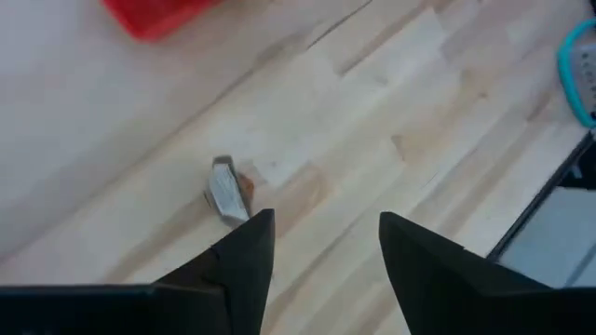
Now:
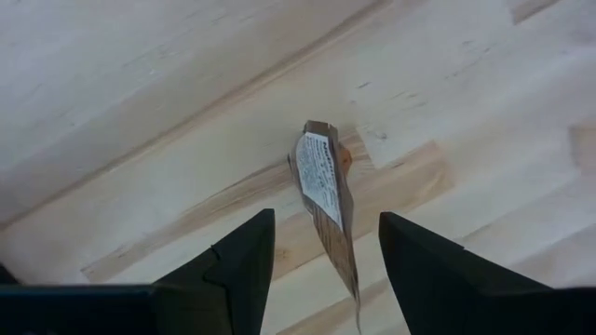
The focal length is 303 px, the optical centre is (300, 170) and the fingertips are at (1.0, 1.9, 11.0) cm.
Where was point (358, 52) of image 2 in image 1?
[242, 107]
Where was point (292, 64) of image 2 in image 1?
[195, 123]
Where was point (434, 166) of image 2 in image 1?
[314, 179]
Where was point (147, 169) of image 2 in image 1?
[83, 227]
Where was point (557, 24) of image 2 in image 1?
[365, 73]
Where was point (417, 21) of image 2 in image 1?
[278, 83]
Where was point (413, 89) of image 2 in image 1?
[286, 127]
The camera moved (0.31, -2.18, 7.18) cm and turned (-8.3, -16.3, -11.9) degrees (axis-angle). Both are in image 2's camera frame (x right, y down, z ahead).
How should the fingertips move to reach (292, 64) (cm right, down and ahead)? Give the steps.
Same point in image 1: (195, 123)
Lens distortion: small
Corrected for the turn = (195, 123) rotated by (8.3, 16.3, 11.9) degrees = (299, 69)
Disparity in x = 299 - 292 = 7 px, too small to triangulate
Estimated depth ≈ 20.7 cm
Right of the camera = (x - centre x) * depth / focal length = (292 - 300) * 20.7 / 303 = -0.5 cm
Down from the camera = (y - centre y) * depth / focal length = (64 - 170) * 20.7 / 303 = -7.2 cm
Offset = (right, down, depth) - fingertips = (-0.5, -7.2, 20.7) - (1.0, 1.9, 11.0) = (-1.5, -9.1, 9.7) cm
Between the fingers? no
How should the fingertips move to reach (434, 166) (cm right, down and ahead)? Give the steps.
Same point in image 1: (314, 179)
Lens distortion: small
Corrected for the turn = (314, 179) rotated by (8.3, 16.3, 11.9) degrees = (406, 146)
Disparity in x = 406 - 434 = -28 px
Pixels from centre = 406 - 300 = 106 px
Depth = (focal length * move right - pixels from centre * move ahead) / disparity = (303 * 0.31 - 106 * 7.18) / (-28) = (93.93 - 761.08) / (-28) = -667.15 / (-28) = 23.8 cm
Right of the camera = (x - centre x) * depth / focal length = (434 - 300) * 23.8 / 303 = 10.5 cm
Down from the camera = (y - centre y) * depth / focal length = (166 - 170) * 23.8 / 303 = -0.3 cm
Offset = (right, down, depth) - fingertips = (10.5, -0.3, 23.8) - (1.0, 1.9, 11.0) = (9.5, -2.2, 12.8) cm
Between the fingers? no
